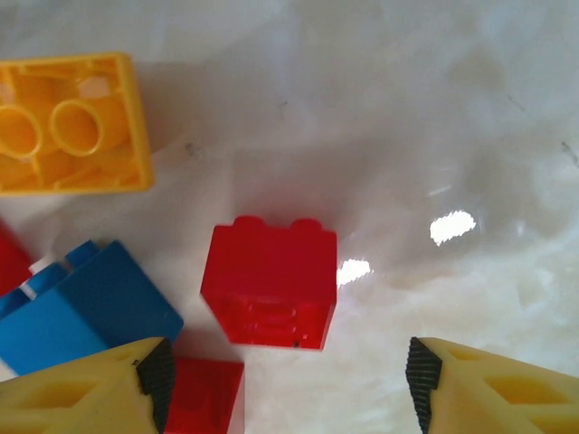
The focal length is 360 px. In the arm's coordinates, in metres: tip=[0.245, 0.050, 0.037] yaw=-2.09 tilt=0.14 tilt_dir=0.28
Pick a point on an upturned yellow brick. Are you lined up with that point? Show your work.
Upturned yellow brick: pixel (68, 122)
Spot straight below the gripper: (295, 331)
Error right in the picture: about -0.054 m
Error up in the picture: about 0.059 m
Picture right, in the arm's axes = (cos(yaw), sin(yaw)) = (cos(-2.09), sin(-2.09)) = (-0.496, -0.868)
Picture up, in the arm's axes = (-sin(yaw), cos(yaw)) = (0.868, -0.496)
Move = error right * picture right + error up * picture up = -0.054 * (-0.496, -0.868) + 0.059 * (0.868, -0.496) = (0.078, 0.018) m
Target = tip + move = (0.245, 0.050) + (0.078, 0.018) = (0.323, 0.068) m
Length of the move = sqrt(0.078^2 + 0.018^2) = 0.080 m
Lined up (within 0.02 m)? 0.080 >= 0.02, so no
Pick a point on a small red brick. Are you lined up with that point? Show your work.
Small red brick: pixel (270, 285)
Spot straight below the gripper: (295, 331)
Error right in the picture: about -0.005 m
Error up in the picture: about 0.023 m
Picture right, in the arm's axes = (cos(yaw), sin(yaw)) = (cos(-2.09), sin(-2.09)) = (-0.496, -0.868)
Picture up, in the arm's axes = (-sin(yaw), cos(yaw)) = (0.868, -0.496)
Move = error right * picture right + error up * picture up = -0.005 * (-0.496, -0.868) + 0.023 * (0.868, -0.496) = (0.022, -0.007) m
Target = tip + move = (0.245, 0.050) + (0.022, -0.007) = (0.267, 0.043) m
Length of the move = sqrt(0.022^2 + (-0.007)^2) = 0.023 m
Lined up (within 0.02 m)? 0.023 >= 0.02, so no
